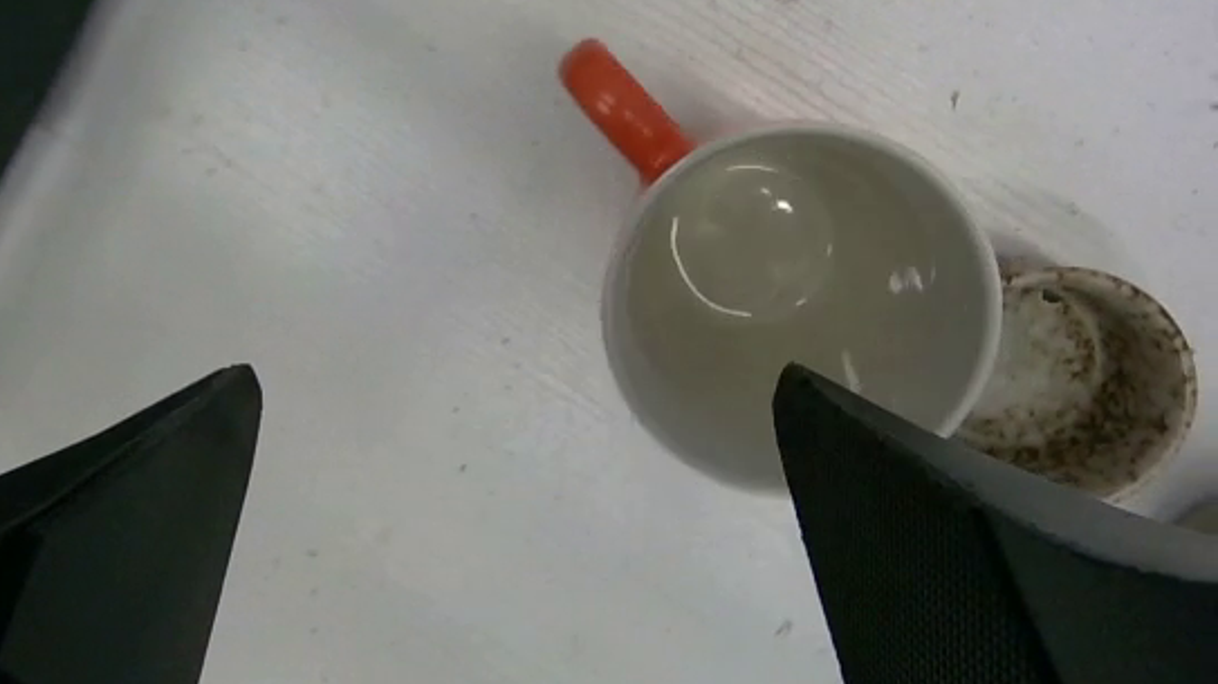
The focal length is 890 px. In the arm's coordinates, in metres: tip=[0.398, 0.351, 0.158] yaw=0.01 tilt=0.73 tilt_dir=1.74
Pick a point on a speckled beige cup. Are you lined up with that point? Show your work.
Speckled beige cup: pixel (1086, 404)
Spot straight below the gripper: (576, 231)
Offset right in the image ≈ 0.158 m
Offset up in the image ≈ -0.049 m
Image right, in the arm's axes = (cos(yaw), sin(yaw)) = (cos(0.01), sin(0.01)) = (1.000, 0.010)
Image up, in the arm's axes = (-sin(yaw), cos(yaw)) = (-0.010, 1.000)
Move = offset right × image right + offset up × image up = 0.158 × (1.000, 0.010) + (-0.049) × (-0.010, 1.000) = (0.158, -0.047) m
Goal = tip + move = (0.398, 0.351) + (0.158, -0.047) = (0.556, 0.304) m
Length of the move = √(0.158² + (-0.047)²) = 0.165 m
Lined up (within 0.02 m)? 0.165 ≥ 0.02, so no
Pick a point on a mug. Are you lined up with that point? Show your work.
Mug: pixel (810, 243)
Spot straight below the gripper: (576, 231)
Offset right in the image ≈ 0.074 m
Offset up in the image ≈ -0.002 m
Image right, in the arm's axes = (cos(yaw), sin(yaw)) = (cos(0.01), sin(0.01)) = (1.000, 0.010)
Image up, in the arm's axes = (-sin(yaw), cos(yaw)) = (-0.010, 1.000)
Move = offset right × image right + offset up × image up = 0.074 × (1.000, 0.010) + (-0.002) × (-0.010, 1.000) = (0.074, -0.001) m
Goal = tip + move = (0.398, 0.351) + (0.074, -0.001) = (0.472, 0.350) m
Length of the move = √(0.074² + (-0.001)²) = 0.074 m
Lined up (within 0.02 m)? 0.074 ≥ 0.02, so no
